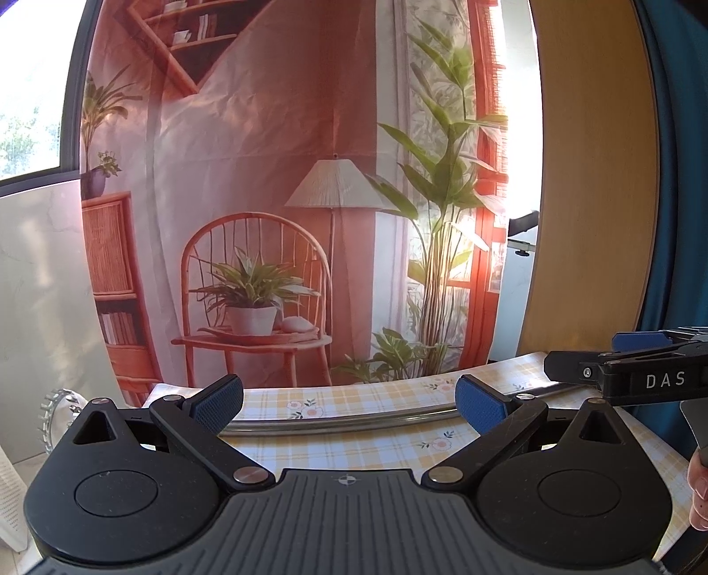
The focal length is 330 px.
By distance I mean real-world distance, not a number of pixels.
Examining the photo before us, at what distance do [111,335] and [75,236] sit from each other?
49.9 cm

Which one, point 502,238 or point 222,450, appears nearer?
point 222,450

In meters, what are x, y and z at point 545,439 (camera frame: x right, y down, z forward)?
(0.062, 0.043, 0.083)

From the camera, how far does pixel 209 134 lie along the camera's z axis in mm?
675

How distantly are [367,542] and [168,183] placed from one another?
33.79 inches

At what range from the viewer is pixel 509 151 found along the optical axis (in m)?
0.76

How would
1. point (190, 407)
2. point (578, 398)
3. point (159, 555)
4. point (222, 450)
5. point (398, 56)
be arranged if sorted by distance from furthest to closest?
point (398, 56) → point (578, 398) → point (190, 407) → point (222, 450) → point (159, 555)

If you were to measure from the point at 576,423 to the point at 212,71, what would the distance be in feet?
2.93

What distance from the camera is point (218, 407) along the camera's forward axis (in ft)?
0.36

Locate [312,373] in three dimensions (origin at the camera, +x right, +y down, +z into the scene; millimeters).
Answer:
(-96, 210, 925)

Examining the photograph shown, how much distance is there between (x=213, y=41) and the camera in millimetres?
587

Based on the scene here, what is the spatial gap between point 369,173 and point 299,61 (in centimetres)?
33.3

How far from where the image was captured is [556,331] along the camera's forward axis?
0.72 meters

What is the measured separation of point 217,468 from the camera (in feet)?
0.20

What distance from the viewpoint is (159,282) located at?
786 mm

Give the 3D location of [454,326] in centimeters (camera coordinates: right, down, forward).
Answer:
(30.6, 7.7, 91.0)

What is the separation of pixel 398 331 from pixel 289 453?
0.53 metres

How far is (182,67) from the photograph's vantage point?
1.970 ft

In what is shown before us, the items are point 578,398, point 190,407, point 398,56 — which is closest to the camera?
point 190,407

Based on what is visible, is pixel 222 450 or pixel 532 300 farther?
pixel 532 300

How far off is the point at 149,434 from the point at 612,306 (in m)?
0.86

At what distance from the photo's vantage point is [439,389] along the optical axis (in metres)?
0.60

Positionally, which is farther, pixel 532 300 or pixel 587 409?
pixel 532 300
